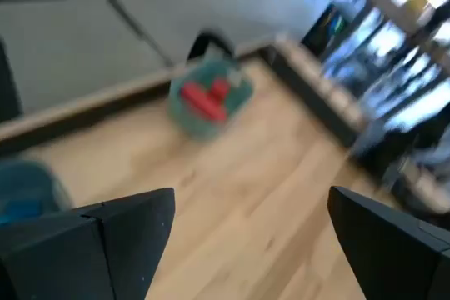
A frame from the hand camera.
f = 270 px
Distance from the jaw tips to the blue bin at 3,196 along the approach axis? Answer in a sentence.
The forward distance from the fingertips along the gripper's pointing direction to the blue bin at 3,196 is 161 millimetres.

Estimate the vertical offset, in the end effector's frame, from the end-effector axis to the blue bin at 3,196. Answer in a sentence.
The gripper's vertical error to the blue bin at 3,196, expressed in its own frame, is 89 millimetres down.

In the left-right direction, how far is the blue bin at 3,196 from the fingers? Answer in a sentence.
The sideways correction needed to align the end effector with the blue bin at 3,196 is 255 millimetres to the left.

